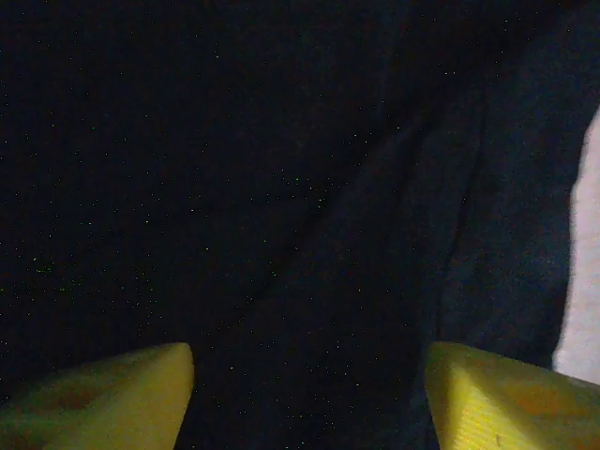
Question: Where along the depth axis is pixel (x=223, y=150), counting from the camera, in millimeters? Just the number.
Answer: 99

Question: If I'm looking through this camera, how far away is pixel (x=78, y=249), in millimeters? Just the number.
Answer: 85

Question: Depth order question: does pixel (x=486, y=64) come after pixel (x=222, y=255) going away from the camera? (yes/no)
Answer: Yes

Question: What is the distance between the camera and pixel (x=273, y=368), in millimeters? Just the number.
Answer: 115

Question: Compute the depth of pixel (x=557, y=192) in camera coordinates. Use millimeters. Just the number.
Answer: 178

